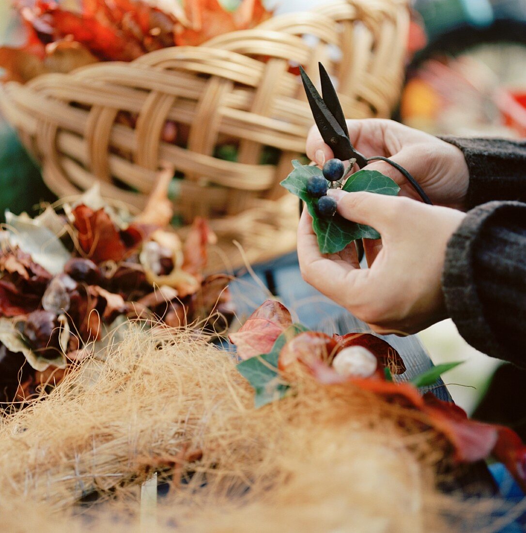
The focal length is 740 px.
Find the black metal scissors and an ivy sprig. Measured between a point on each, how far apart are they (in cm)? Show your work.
Black metal scissors: pixel (339, 127), depth ~ 53.9 cm
Ivy sprig: pixel (337, 224), depth ~ 50.0 cm
Offset across the image ~ 7.3 cm
Depth offset = 53.9 - 50.0 = 3.9 cm
Distance = sqrt(offset across the image**2 + depth offset**2) = sqrt(7.3**2 + 3.9**2) = 8.3 cm
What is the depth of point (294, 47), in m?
0.72
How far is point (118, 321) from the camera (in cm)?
58.7
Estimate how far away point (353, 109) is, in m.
0.78
